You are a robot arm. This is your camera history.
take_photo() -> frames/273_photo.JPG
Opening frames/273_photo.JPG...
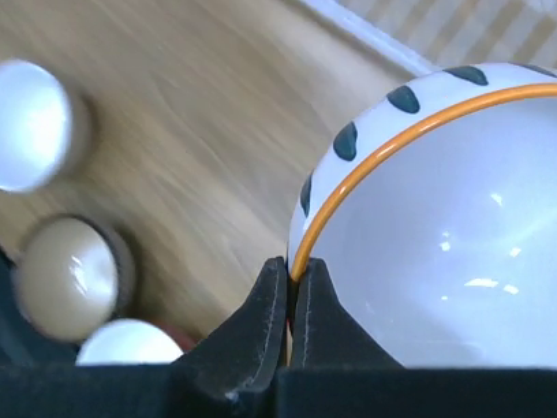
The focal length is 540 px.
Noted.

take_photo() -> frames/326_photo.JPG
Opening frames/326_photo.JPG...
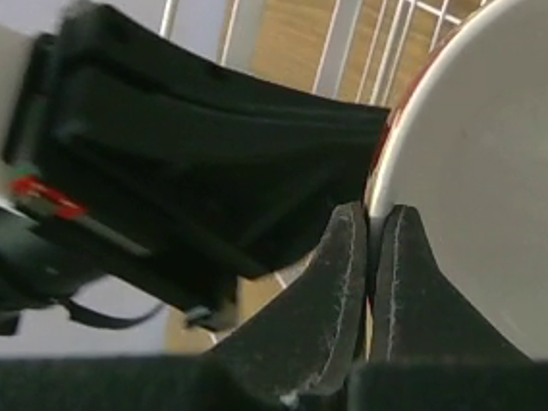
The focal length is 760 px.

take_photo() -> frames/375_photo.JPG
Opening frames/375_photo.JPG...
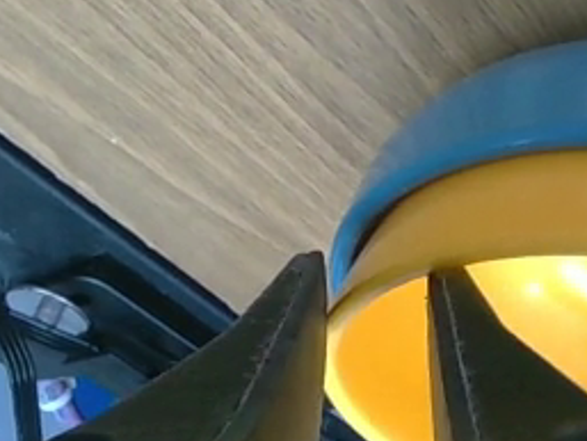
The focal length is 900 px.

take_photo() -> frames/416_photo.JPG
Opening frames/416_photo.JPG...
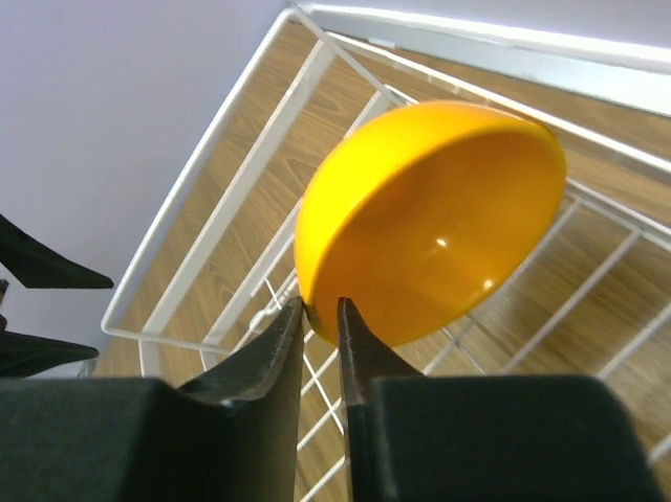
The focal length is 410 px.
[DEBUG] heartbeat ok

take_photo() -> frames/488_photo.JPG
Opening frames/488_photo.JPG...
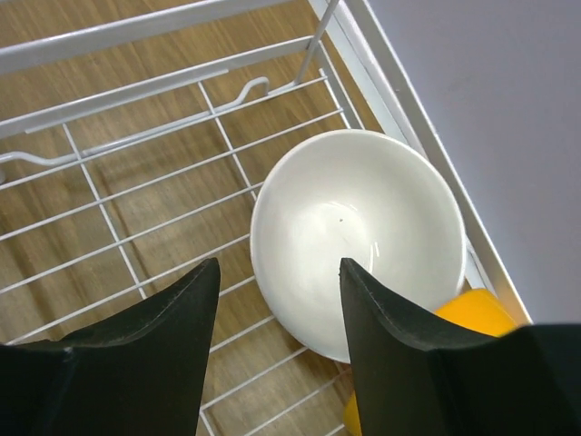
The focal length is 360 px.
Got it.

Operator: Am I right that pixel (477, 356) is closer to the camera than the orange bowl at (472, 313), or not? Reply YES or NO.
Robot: YES
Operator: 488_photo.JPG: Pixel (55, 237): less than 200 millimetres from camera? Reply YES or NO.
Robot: NO
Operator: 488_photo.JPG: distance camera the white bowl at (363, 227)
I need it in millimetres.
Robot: Roughly 229 millimetres
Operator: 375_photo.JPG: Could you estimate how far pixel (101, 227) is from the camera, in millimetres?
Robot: Roughly 284 millimetres
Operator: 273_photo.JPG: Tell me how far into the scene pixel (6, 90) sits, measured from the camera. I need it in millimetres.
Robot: Roughly 519 millimetres
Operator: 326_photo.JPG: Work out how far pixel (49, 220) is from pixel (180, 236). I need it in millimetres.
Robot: Roughly 38 millimetres
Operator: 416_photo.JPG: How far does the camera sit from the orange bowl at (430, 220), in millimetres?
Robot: Roughly 198 millimetres
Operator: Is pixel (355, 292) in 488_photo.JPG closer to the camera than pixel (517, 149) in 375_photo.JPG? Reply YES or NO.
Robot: YES
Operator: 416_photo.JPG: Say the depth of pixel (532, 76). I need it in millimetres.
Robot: Roughly 268 millimetres
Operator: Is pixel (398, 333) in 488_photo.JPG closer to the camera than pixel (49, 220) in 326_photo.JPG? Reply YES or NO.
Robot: YES
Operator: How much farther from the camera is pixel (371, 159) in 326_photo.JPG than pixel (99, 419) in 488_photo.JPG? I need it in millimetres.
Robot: 183 millimetres
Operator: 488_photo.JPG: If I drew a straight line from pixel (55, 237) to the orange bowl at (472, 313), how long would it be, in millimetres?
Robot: Roughly 258 millimetres
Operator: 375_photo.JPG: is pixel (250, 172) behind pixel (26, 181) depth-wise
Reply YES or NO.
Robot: NO
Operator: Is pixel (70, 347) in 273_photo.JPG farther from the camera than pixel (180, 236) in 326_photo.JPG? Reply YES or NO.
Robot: YES
